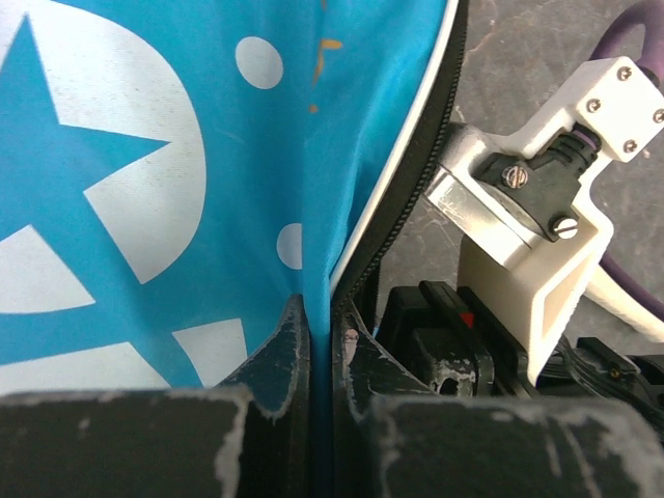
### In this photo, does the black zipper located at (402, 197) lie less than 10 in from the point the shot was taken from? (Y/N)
Y

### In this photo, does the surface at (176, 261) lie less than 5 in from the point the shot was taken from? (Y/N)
N

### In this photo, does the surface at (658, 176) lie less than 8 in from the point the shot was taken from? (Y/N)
N

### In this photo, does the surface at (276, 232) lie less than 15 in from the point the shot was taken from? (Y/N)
Y

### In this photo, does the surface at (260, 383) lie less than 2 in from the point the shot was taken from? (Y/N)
N

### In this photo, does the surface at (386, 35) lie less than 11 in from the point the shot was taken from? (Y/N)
Y

